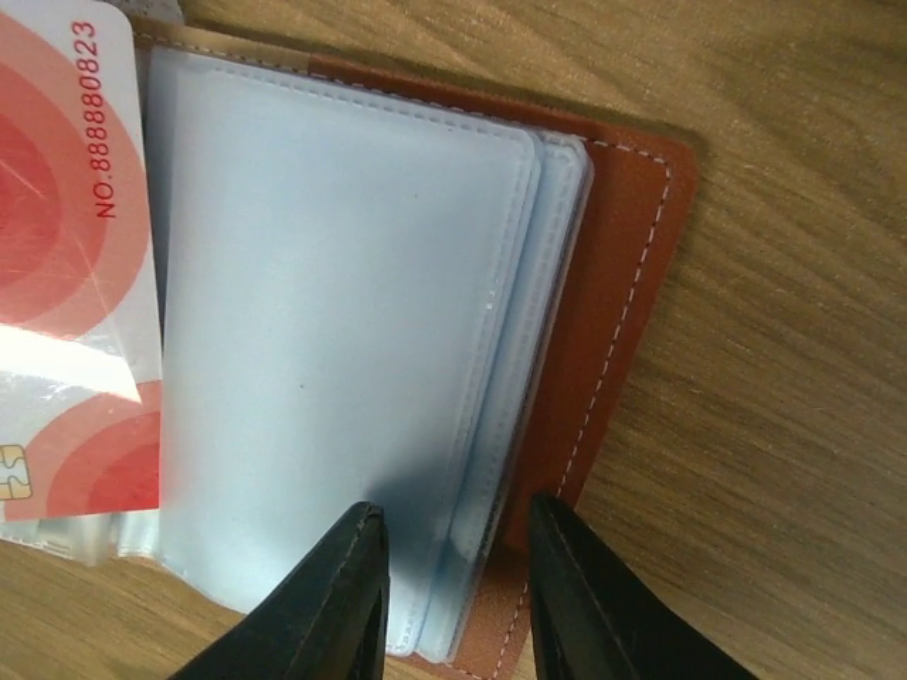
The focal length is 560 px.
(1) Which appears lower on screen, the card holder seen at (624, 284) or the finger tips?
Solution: In the picture, the finger tips appear lower than the card holder seen at (624, 284).
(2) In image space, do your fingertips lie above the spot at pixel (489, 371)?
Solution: No.
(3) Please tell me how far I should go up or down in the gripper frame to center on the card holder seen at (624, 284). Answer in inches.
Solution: It's 1.7 inches up in the gripper's frame.
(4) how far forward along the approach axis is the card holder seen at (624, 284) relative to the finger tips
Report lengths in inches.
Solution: 0.3 inches along the approach axis.
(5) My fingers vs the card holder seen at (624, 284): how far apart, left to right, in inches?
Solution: 1.0 inches to the right, more or less.
